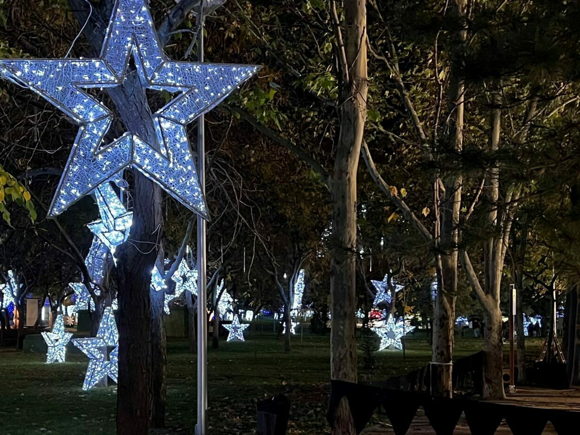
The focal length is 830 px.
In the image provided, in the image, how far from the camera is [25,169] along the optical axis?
46.1 feet

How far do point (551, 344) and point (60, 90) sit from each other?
25866 mm

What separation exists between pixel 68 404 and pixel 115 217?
4.98m

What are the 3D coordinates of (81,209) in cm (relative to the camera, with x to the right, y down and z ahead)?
(-668, -28, 2626)

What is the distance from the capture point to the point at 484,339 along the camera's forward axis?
17809 millimetres

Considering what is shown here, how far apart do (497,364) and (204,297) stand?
9815 millimetres

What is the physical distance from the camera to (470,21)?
724cm

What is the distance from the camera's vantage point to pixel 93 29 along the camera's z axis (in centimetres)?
795

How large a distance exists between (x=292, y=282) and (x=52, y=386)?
1939cm

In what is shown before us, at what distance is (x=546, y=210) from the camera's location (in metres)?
7.20

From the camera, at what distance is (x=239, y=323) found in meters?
45.1

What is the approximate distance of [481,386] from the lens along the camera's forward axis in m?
21.2

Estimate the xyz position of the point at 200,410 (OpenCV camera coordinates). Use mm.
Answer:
(-1073, 2321, 9855)

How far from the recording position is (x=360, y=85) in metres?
10.4

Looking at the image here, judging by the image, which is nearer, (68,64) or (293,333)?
(68,64)

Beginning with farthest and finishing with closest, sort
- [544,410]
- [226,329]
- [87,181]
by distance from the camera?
[226,329] → [544,410] → [87,181]

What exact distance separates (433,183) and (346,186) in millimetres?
5473

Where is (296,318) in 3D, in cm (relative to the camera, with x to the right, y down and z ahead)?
(40, 679, 5597)

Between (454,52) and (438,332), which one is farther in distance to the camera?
(438,332)

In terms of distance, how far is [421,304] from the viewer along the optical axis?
4259 centimetres

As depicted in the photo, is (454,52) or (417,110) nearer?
(454,52)

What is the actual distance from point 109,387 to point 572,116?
39.3 ft

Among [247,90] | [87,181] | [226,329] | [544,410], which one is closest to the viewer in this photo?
[87,181]
